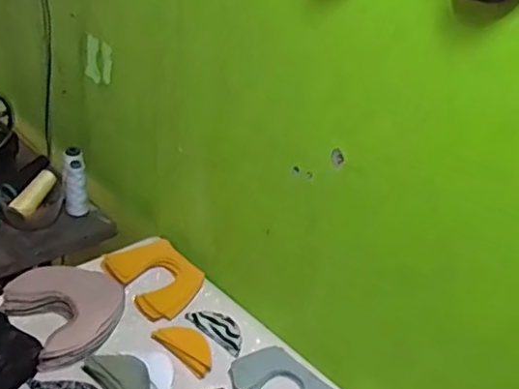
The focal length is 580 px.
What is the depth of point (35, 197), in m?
1.112
